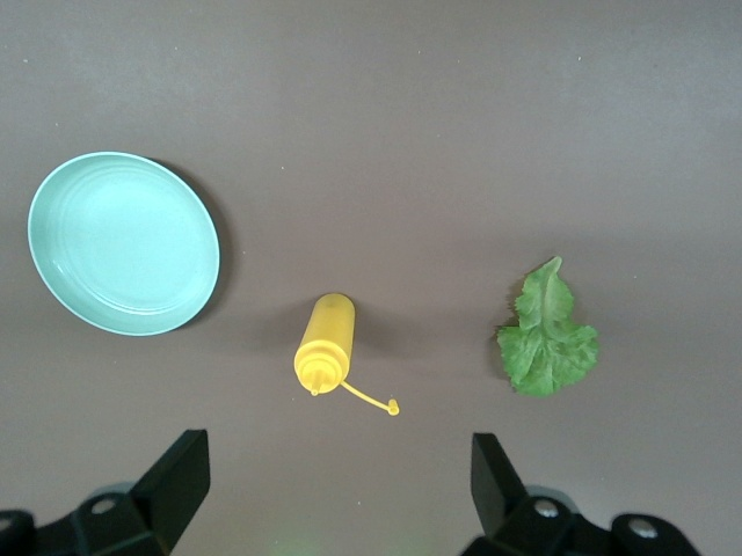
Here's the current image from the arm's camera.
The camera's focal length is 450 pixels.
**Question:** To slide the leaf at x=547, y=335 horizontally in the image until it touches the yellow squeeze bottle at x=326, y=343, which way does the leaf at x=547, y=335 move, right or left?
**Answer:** Left.

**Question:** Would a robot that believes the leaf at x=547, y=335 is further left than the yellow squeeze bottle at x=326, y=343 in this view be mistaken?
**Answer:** Yes.

